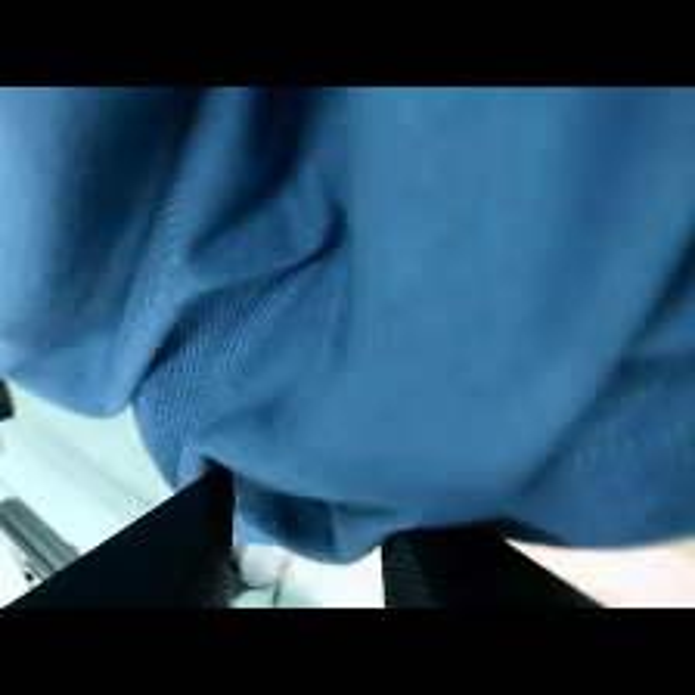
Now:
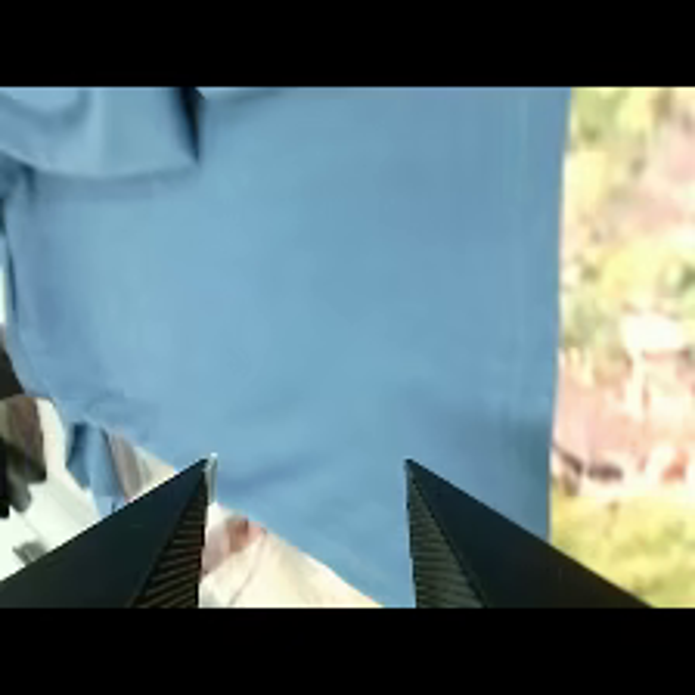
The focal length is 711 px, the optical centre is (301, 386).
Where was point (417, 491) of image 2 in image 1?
on the gripper
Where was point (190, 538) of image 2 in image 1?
on the gripper
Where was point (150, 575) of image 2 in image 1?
on the gripper
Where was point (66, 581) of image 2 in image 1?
on the gripper
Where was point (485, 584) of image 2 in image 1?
on the gripper
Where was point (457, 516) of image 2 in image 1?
on the gripper
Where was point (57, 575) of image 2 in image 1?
on the gripper
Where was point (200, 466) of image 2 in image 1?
on the gripper
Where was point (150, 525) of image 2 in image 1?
on the gripper
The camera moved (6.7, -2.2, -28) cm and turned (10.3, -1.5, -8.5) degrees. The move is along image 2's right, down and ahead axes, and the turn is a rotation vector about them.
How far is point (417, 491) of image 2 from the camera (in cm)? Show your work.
In image 1: it moves with the camera, so can't triangulate
Estimated depth ≈ 18.1 cm
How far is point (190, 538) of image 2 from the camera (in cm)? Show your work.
In image 1: it moves with the camera, so can't triangulate
Estimated depth ≈ 17.5 cm
